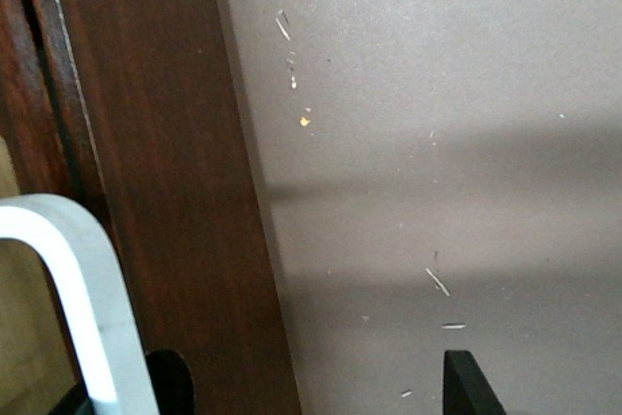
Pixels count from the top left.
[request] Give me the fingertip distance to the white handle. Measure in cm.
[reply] About 7.0 cm.
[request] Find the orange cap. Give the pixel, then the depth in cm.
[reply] Orange cap not visible.
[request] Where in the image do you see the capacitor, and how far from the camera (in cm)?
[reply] No capacitor in this image.
